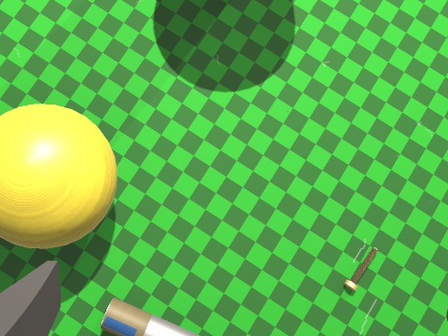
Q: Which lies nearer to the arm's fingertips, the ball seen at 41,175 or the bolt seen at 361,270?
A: The ball
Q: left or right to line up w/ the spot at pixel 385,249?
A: Right
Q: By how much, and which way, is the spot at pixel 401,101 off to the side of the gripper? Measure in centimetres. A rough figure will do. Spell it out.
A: Right: nine centimetres
